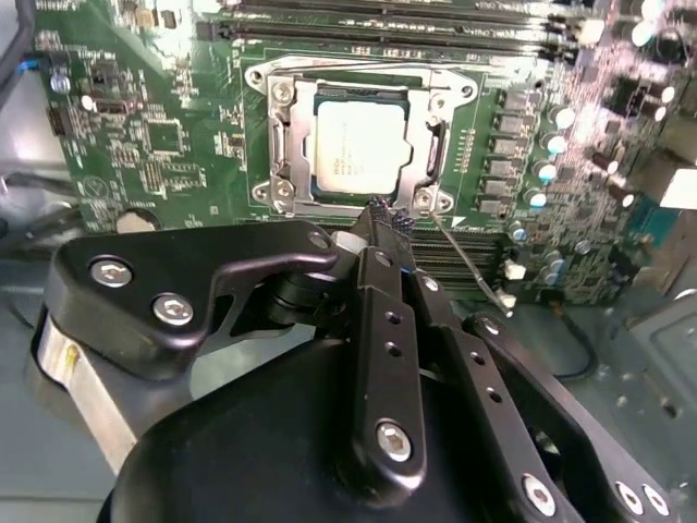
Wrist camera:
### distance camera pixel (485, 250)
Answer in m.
0.235 m

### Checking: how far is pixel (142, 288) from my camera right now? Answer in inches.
2.9 in

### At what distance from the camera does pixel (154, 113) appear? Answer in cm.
19.9 cm

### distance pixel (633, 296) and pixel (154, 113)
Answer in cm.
26.8 cm

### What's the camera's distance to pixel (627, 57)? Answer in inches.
7.3 in

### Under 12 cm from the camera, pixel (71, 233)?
no

